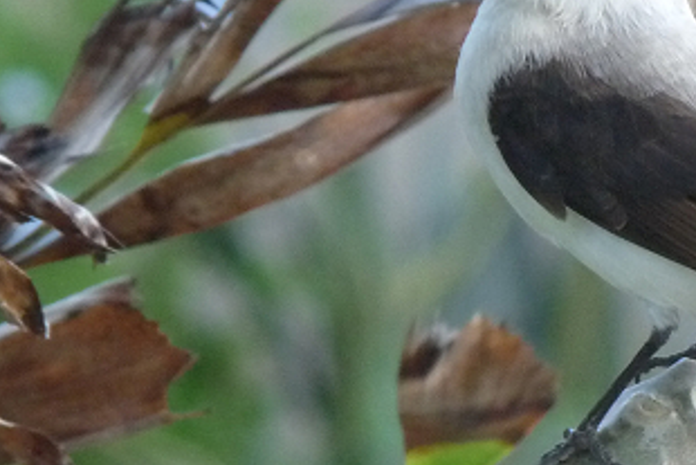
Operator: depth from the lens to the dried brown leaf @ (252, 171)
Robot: That's 0.445 m.
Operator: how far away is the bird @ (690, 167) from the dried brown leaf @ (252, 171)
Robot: Roughly 0.077 m.
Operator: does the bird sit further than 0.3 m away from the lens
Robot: Yep
